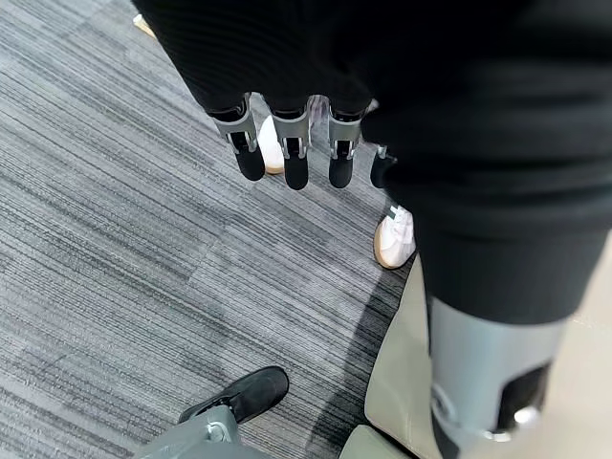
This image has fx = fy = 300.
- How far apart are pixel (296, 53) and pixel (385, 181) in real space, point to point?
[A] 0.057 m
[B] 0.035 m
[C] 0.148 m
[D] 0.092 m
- B
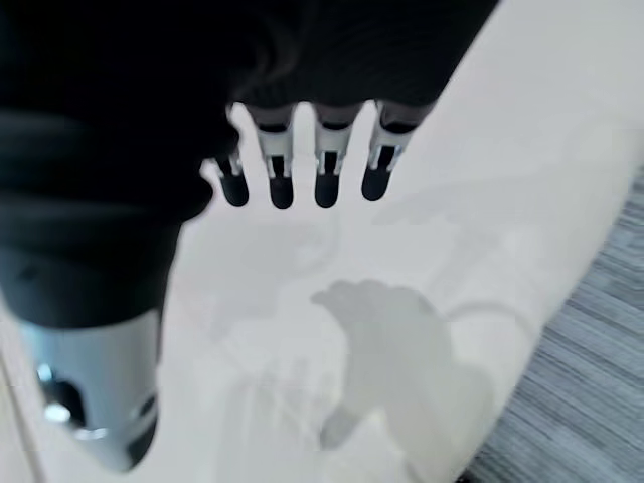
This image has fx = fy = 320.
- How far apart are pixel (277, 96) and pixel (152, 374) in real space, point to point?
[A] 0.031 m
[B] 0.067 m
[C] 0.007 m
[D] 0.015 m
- B
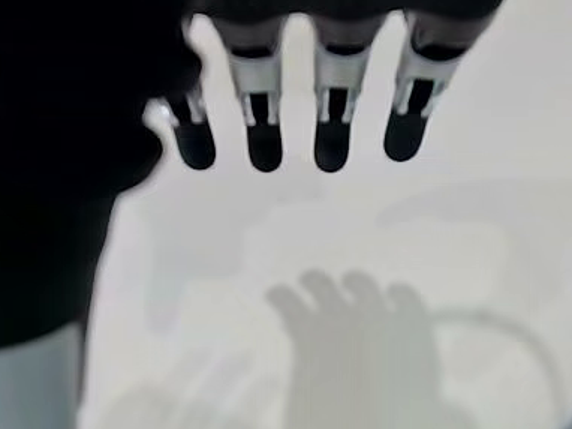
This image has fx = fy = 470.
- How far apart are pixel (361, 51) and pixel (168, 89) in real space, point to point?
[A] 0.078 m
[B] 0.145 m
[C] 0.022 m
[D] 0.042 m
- A
